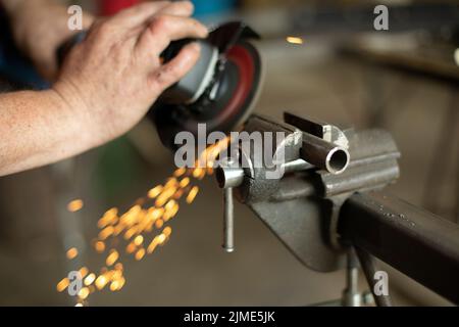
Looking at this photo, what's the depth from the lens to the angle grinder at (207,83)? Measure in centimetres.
93.8 centimetres
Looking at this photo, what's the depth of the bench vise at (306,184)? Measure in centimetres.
83.8 centimetres
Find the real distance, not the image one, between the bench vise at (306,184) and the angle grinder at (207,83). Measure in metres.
0.183 metres
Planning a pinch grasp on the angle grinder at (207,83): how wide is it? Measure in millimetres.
112 millimetres
